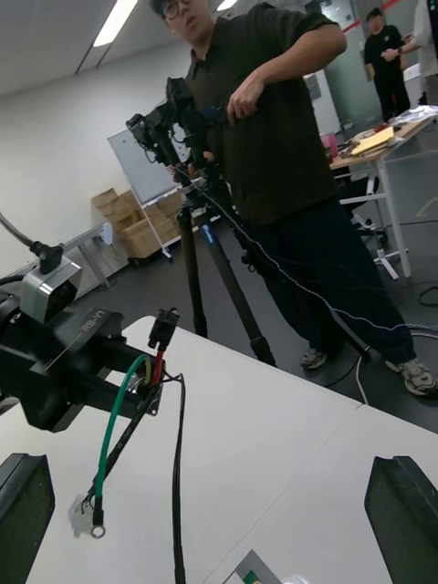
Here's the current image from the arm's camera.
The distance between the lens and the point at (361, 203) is 88.7 in.
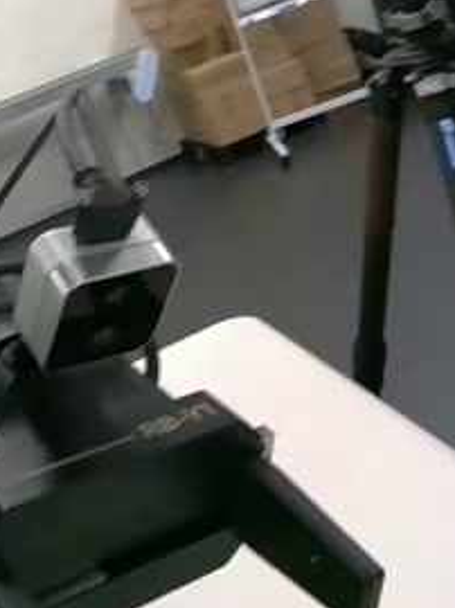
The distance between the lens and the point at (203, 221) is 171.5 in.
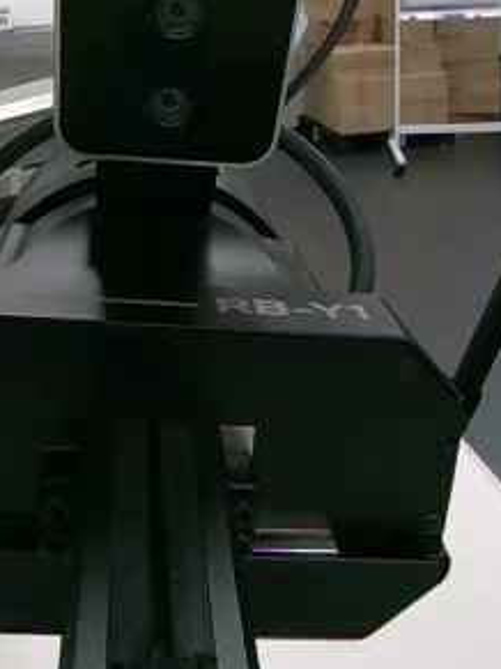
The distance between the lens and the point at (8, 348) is 5.9 in.
